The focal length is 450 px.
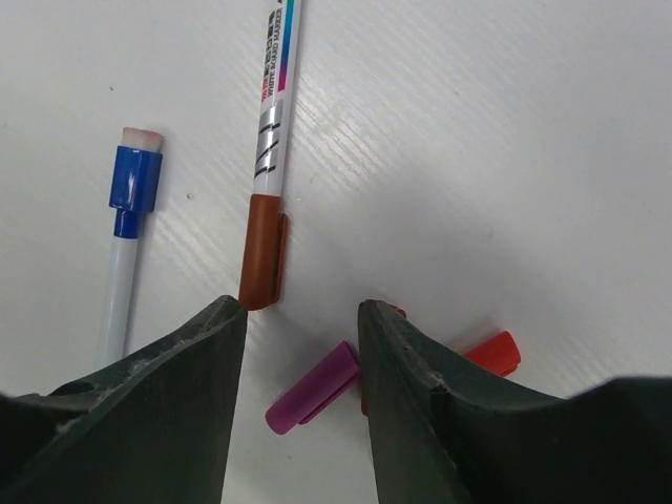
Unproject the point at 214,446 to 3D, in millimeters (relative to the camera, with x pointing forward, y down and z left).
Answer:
(105, 46, 29)

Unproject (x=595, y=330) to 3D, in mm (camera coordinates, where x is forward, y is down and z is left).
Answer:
(161, 27, -89)

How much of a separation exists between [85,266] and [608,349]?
0.195 meters

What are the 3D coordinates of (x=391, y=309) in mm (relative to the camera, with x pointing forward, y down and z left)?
(129, 16, -15)

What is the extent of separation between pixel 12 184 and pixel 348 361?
149 millimetres

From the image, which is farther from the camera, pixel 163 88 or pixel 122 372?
pixel 163 88

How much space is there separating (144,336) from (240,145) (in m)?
0.083

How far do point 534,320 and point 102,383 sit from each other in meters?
0.140

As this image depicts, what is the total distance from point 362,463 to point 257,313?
2.73 inches

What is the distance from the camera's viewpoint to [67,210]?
0.560 feet

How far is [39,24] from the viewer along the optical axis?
16.4cm

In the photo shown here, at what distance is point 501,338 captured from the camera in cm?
15.5

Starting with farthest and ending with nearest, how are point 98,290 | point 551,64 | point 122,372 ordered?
1. point 98,290
2. point 551,64
3. point 122,372

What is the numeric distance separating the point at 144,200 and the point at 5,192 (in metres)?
0.064

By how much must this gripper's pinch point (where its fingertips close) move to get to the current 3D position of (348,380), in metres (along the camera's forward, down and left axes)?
(0.014, 0.028, -0.016)

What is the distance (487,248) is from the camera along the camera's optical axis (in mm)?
161

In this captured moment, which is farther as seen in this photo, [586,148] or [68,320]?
[68,320]

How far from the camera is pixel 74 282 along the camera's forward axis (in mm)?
174

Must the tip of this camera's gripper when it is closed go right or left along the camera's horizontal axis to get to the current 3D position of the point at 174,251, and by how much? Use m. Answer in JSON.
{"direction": "left", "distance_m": 0.049}

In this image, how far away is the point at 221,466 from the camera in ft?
0.373

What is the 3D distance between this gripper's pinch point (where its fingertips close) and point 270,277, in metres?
0.018

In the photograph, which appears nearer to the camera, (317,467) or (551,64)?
(551,64)

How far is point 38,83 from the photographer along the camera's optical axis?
16.6 cm

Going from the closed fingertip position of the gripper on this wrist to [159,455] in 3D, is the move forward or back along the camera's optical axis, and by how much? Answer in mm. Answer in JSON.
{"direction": "back", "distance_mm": 83}

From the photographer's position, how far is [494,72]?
154 mm

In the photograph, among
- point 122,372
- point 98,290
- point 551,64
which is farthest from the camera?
point 98,290

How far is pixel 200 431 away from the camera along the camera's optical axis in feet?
0.297
